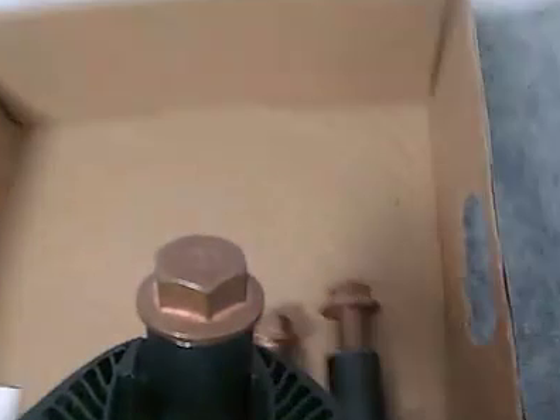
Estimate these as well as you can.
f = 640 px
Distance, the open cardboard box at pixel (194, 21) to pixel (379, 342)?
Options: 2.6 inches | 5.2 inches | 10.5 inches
5.2 inches
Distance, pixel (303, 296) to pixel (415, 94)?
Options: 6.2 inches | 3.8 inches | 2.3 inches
3.8 inches
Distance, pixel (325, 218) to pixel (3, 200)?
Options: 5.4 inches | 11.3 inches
5.4 inches
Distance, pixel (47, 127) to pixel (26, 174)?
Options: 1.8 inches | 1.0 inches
1.0 inches
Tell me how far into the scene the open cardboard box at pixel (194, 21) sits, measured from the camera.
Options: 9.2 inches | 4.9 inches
9.2 inches
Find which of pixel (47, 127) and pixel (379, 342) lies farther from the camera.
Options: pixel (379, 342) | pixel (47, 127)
pixel (47, 127)
